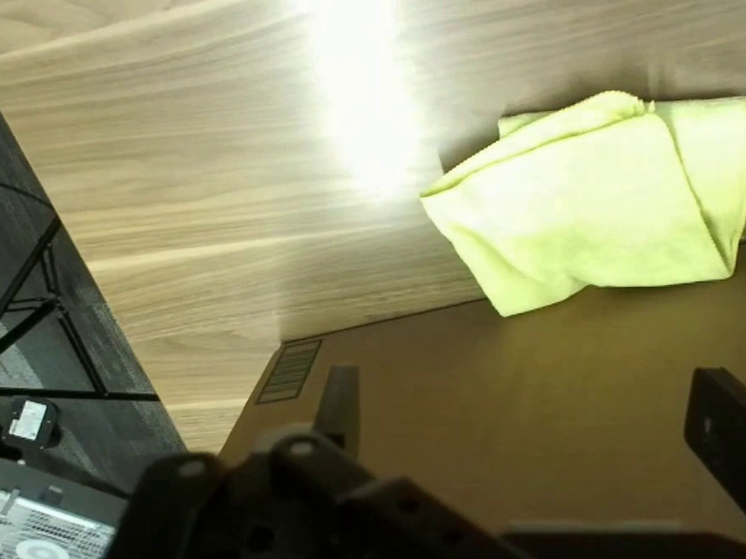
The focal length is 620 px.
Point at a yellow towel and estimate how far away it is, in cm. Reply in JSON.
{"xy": [598, 201], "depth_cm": 40.5}
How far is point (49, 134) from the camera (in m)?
0.474
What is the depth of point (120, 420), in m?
1.742
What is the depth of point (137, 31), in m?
0.423
